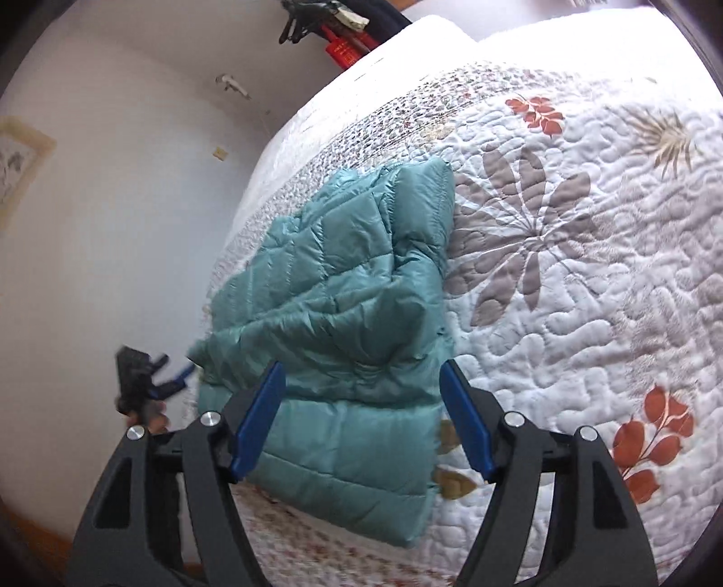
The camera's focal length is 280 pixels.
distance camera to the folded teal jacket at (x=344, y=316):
0.208 m.
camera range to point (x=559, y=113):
0.179 m.
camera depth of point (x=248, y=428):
0.078 m.
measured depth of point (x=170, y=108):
1.177 m.
